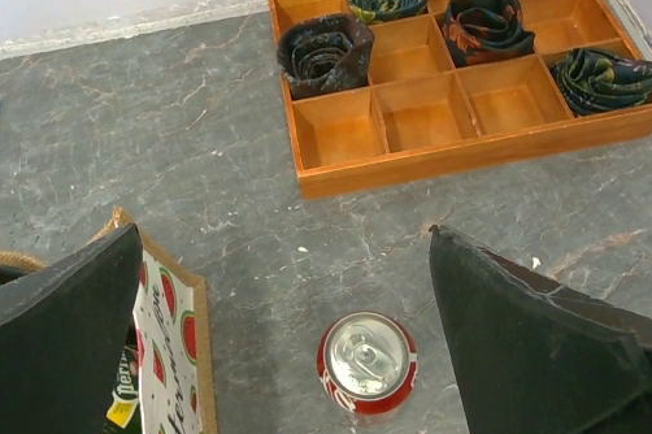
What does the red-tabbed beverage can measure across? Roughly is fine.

~0.06 m

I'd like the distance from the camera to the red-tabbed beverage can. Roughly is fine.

~0.31 m

